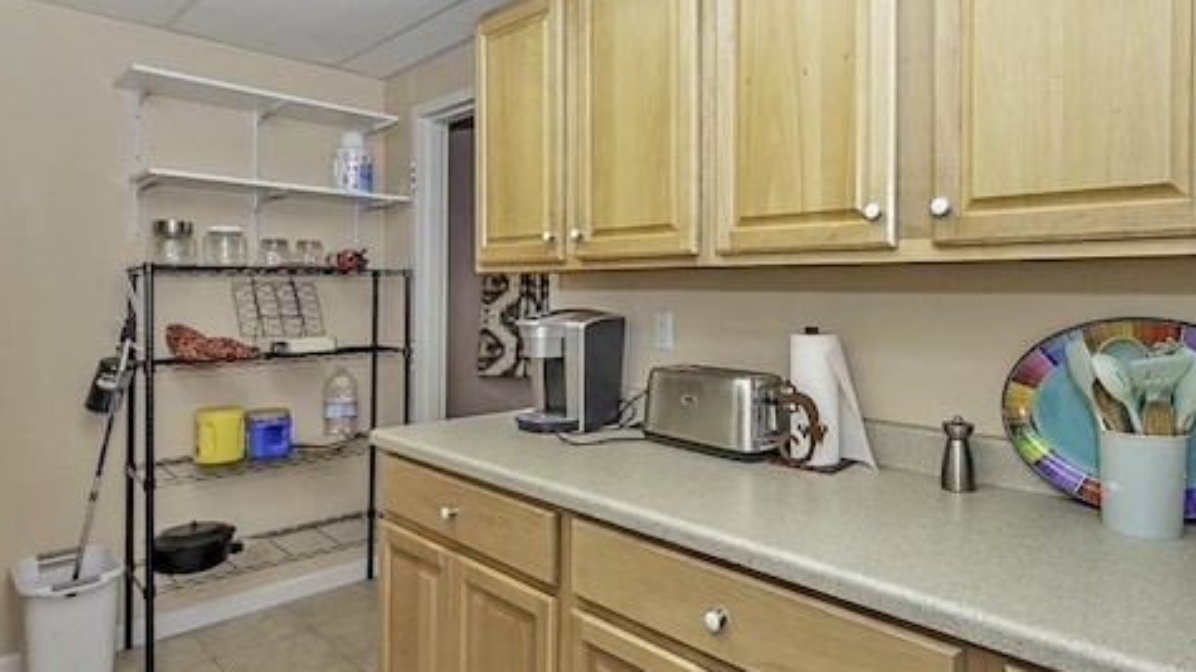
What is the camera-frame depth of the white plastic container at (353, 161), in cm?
315.6
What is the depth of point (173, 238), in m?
2.740
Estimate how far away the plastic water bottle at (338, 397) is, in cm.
319.1
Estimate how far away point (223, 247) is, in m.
2.863
